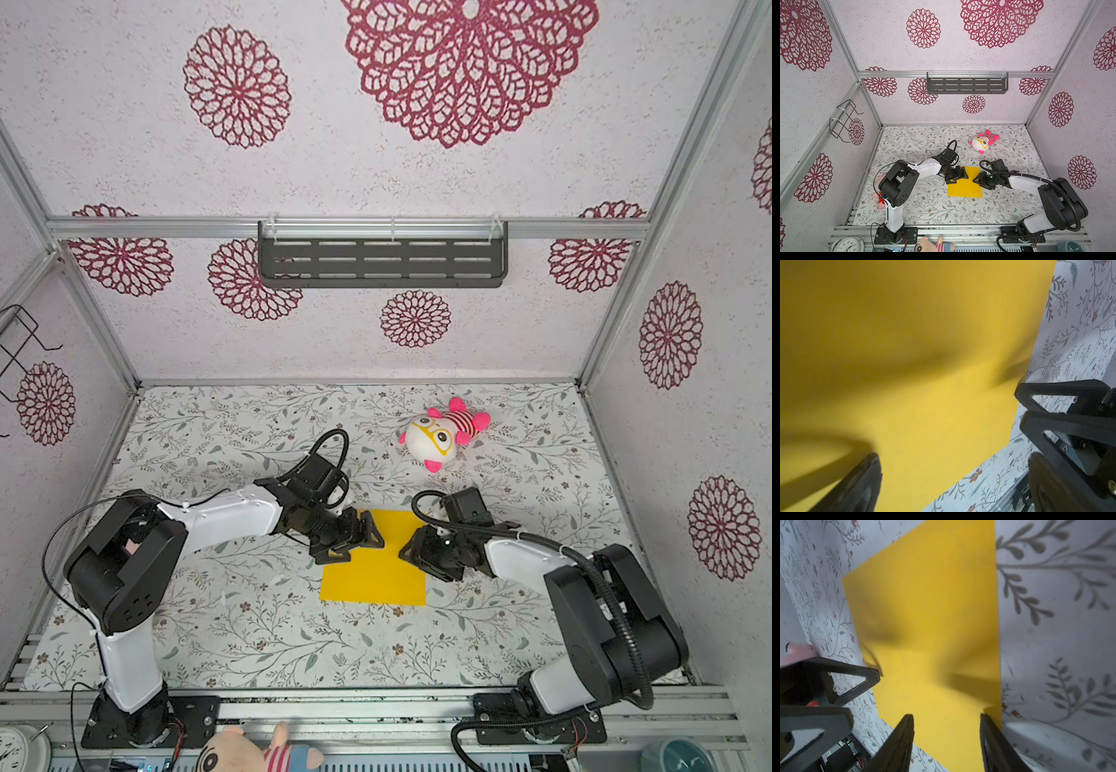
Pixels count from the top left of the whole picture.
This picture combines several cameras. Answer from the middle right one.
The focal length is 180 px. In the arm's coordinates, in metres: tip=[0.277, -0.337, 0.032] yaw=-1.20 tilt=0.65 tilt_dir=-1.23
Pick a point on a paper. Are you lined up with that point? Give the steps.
Paper: pixel (881, 312)
Going straight down, the gripper lands at: (925, 425)
Offset right in the image ~ -0.015 m
Offset up in the image ~ 0.070 m
Image right, in the arm's axes = (cos(yaw), sin(yaw)) = (cos(-1.20), sin(-1.20)) = (0.362, -0.932)
Image up, in the arm's axes = (-sin(yaw), cos(yaw)) = (0.932, 0.362)
Move = offset right * image right + offset up * image up = -0.015 * (0.362, -0.932) + 0.070 * (0.932, 0.362) = (0.060, 0.039) m
Target = tip + move = (0.277, -0.337) + (0.060, 0.039) = (0.337, -0.298) m
Distance to move = sqrt(0.060**2 + 0.039**2) = 0.072 m
Lined up (within 0.02 m)? 0.072 >= 0.02, so no
